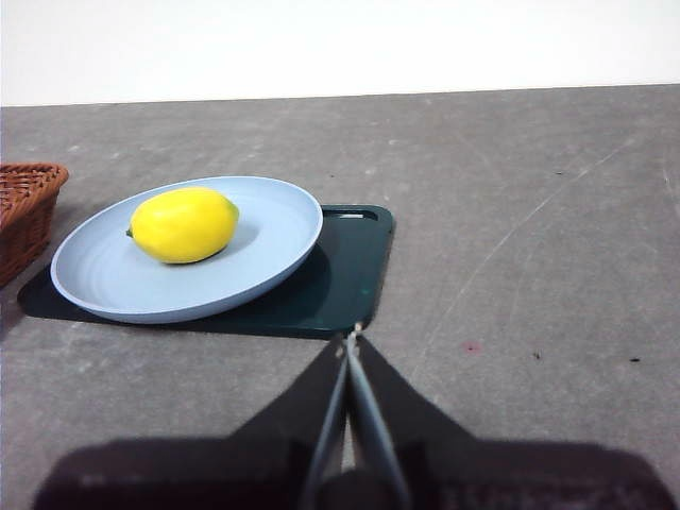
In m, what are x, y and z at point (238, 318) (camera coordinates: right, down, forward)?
(-0.073, 0.043, 0.316)

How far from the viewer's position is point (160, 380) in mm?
285

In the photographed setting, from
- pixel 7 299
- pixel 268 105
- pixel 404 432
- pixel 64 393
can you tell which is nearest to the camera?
pixel 404 432

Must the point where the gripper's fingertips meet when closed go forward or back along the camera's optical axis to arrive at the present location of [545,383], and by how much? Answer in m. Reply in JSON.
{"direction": "forward", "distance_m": 0.138}

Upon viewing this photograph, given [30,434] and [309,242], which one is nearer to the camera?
[30,434]

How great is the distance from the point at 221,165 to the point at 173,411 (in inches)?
13.79

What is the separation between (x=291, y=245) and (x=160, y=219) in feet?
0.32

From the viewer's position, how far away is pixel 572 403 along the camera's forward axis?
25.0 cm

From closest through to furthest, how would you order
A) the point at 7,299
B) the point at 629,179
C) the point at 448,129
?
1. the point at 7,299
2. the point at 629,179
3. the point at 448,129

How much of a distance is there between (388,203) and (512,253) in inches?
5.06

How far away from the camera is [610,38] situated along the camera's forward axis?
0.65m

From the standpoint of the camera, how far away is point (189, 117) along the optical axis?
0.71m

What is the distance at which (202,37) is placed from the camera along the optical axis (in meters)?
0.73

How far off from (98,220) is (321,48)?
0.45m

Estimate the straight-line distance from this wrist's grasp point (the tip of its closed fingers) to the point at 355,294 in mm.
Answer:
207

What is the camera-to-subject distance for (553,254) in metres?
0.36

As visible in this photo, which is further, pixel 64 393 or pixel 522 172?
pixel 522 172

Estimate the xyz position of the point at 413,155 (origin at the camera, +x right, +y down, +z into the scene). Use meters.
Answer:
(0.073, -0.109, 0.534)

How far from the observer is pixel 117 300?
33.6cm

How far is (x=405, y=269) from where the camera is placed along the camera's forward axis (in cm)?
35.9

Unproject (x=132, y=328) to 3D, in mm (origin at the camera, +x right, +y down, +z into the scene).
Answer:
(-146, 51, 326)

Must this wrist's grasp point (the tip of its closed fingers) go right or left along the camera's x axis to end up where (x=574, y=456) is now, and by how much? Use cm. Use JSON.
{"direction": "right", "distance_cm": 2.5}

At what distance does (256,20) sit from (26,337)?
0.55m

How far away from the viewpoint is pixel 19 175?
42.8 centimetres

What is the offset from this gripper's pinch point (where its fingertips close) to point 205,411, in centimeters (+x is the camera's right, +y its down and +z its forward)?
(-7.9, 5.7, 14.0)

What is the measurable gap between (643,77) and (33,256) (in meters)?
0.77

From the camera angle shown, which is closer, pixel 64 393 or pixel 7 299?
pixel 64 393
